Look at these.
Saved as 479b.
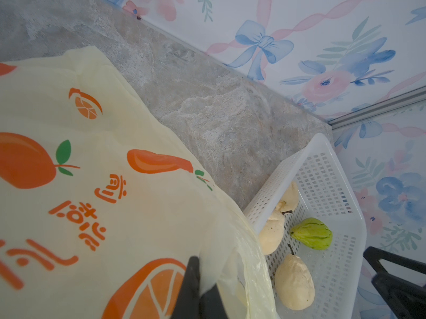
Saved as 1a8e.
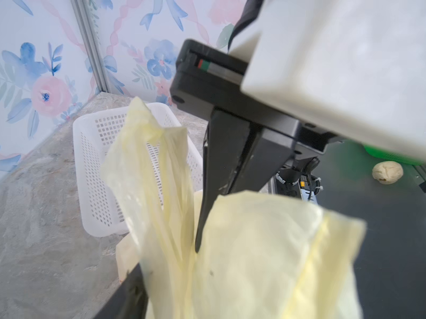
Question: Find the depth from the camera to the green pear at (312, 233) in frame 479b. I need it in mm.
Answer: Approximately 425 mm.

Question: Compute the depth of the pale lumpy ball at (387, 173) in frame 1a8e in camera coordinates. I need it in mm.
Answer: It's 584 mm away.

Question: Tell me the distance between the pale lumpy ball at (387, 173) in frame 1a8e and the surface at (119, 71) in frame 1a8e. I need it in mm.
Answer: Straight line: 982 mm.

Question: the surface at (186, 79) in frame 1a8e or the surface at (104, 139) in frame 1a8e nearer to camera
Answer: The surface at (186, 79) in frame 1a8e is in front.

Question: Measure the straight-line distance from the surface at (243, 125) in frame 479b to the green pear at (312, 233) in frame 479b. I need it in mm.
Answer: Around 280 mm, point to point.

